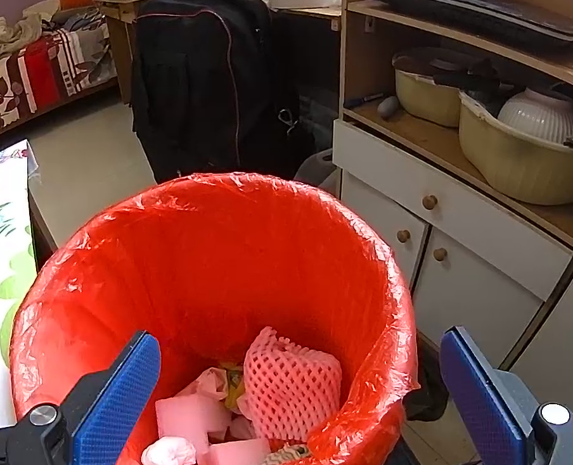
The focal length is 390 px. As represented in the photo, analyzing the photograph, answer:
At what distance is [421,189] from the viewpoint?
1.986 ft

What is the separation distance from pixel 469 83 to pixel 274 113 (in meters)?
0.455

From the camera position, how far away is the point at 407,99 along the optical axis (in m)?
0.653

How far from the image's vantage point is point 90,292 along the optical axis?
28.7 centimetres

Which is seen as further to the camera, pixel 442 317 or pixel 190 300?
pixel 442 317

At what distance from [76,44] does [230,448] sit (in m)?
2.264

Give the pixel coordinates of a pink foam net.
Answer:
(293, 384)

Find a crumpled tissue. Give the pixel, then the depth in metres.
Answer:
(169, 455), 0.293 metres

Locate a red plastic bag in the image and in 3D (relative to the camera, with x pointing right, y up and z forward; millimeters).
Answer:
[147, 270], at (-121, -33, 325)

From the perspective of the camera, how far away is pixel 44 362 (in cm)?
21.2

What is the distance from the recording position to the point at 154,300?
0.342 metres

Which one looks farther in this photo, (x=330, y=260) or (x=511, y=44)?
(x=511, y=44)

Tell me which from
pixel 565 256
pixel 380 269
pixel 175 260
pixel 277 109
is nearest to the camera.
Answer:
pixel 380 269

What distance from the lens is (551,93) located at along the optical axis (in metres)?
0.445

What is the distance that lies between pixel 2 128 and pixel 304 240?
7.496 ft

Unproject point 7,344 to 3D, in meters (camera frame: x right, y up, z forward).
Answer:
(-0.220, -0.088, 0.241)

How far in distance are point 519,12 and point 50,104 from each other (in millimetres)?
2289

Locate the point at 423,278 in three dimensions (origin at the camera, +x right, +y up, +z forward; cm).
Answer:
(25.9, -8.7, 70.7)

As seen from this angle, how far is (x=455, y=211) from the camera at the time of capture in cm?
56.3

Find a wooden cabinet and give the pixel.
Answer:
[489,207]

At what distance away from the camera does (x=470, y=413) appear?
3.30 inches
